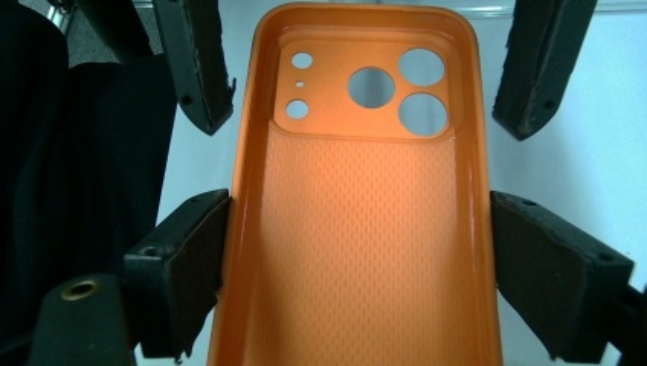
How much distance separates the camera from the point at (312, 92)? Somewhere near 9.9 centimetres.
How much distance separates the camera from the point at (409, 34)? Somewhere near 10.1 centimetres.
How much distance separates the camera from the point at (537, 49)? Somewhere near 9.2 centimetres.
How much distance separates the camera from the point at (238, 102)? Somewhere near 21.3 centimetres.
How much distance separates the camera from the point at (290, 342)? Somewhere near 7.9 centimetres.
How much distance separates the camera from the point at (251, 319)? Somewhere near 8.1 centimetres.
